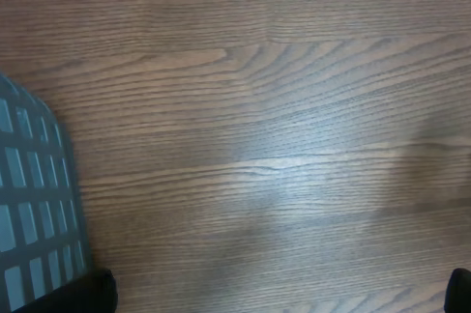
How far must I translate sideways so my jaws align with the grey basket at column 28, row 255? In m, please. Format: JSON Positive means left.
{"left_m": 0.160}
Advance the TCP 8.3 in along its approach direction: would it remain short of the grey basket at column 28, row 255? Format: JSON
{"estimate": false}
